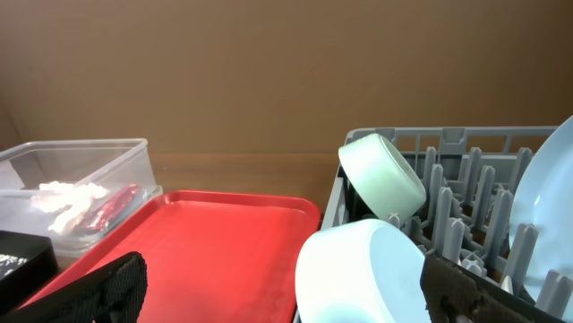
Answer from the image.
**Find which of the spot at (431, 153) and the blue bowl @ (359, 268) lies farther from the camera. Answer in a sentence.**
The spot at (431, 153) is further.

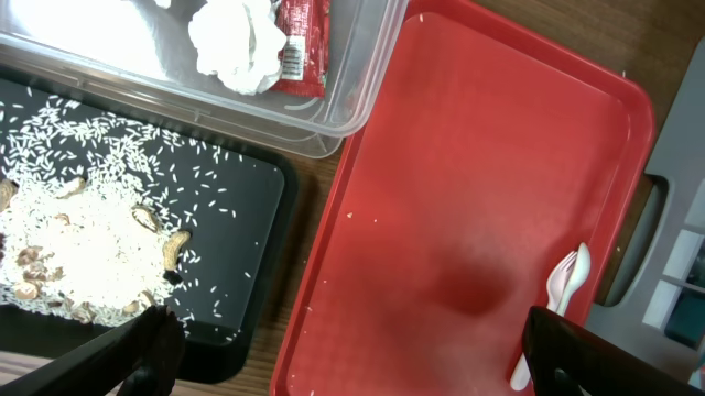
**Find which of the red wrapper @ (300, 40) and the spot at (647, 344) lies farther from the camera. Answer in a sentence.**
The spot at (647, 344) is further.

